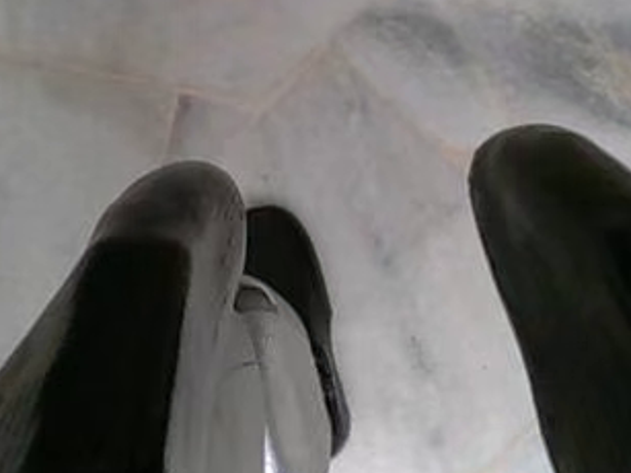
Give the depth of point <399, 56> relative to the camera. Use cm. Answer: about 63.8 centimetres
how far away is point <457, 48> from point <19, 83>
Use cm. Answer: about 35.1 centimetres
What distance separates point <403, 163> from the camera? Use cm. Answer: about 64.5 centimetres
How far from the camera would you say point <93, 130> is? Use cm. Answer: about 65.1 centimetres
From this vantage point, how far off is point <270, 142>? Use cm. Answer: about 64.8 centimetres
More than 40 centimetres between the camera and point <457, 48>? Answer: yes
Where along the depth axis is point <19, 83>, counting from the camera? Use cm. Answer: about 65.0 centimetres
